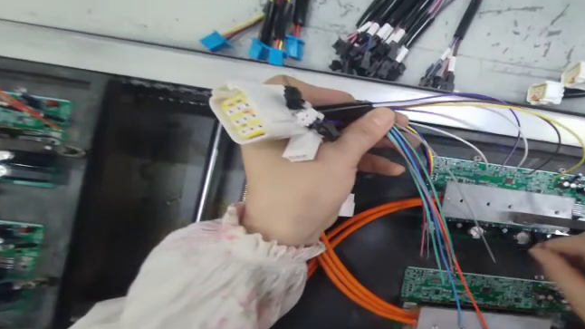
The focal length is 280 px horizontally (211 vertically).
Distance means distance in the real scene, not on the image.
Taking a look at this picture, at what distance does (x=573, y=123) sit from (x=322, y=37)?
26.7 centimetres

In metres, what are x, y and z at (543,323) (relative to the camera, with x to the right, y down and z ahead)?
(0.180, 0.159, 0.140)

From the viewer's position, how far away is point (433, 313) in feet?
0.581

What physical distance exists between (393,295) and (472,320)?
75 mm

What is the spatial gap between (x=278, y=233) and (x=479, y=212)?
0.480 ft

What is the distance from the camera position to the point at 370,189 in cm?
25.5

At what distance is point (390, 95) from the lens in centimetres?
24.4

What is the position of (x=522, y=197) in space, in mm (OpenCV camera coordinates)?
(169, 25, 177)

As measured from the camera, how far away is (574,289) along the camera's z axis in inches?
4.25

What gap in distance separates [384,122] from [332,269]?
155mm

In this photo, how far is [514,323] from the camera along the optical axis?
0.151m

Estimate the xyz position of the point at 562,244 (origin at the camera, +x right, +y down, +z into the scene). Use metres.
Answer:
(0.162, 0.060, 0.125)

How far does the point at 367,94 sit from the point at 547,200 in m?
0.184

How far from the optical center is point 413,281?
0.216 meters

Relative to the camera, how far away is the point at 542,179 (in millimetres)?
199

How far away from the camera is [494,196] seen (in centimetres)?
18.6

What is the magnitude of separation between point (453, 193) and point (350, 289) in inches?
5.26

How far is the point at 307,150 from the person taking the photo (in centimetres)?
15.6
